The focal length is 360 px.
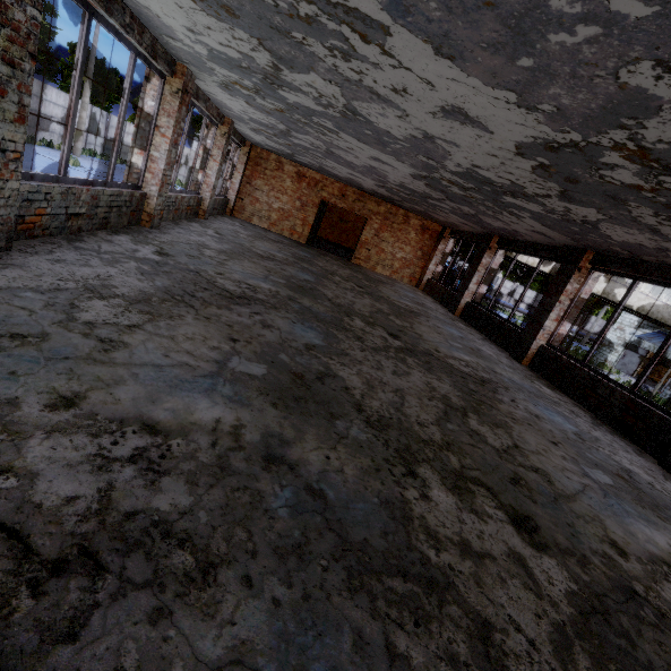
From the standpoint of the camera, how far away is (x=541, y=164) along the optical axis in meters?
4.51

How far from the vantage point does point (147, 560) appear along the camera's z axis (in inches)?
64.4

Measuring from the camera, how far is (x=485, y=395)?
5.88m

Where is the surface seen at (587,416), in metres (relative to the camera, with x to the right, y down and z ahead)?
(4.93, 1.58, 7.14)

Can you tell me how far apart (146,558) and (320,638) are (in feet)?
2.79

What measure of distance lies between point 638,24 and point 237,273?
6.24 metres

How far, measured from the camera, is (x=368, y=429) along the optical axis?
11.3 ft

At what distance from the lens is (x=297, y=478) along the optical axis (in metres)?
2.48

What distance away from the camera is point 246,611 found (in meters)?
1.60

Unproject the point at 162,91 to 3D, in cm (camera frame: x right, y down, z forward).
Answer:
(-333, -470, 684)

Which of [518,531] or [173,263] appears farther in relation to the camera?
[173,263]

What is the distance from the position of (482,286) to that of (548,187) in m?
8.61

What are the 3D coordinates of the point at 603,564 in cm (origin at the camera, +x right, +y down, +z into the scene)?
(213, 181, 292)

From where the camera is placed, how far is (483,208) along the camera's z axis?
8937mm

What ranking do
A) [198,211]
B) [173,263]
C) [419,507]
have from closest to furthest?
[419,507] < [173,263] < [198,211]

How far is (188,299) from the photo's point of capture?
4762mm

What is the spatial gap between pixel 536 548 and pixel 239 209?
16830 mm

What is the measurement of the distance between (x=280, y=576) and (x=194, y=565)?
416mm

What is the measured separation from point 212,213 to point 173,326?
11186 mm

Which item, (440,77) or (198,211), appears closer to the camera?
(440,77)

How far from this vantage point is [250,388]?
10.9ft

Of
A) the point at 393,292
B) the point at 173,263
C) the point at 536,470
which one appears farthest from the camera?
the point at 393,292

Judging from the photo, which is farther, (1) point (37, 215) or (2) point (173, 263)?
(2) point (173, 263)
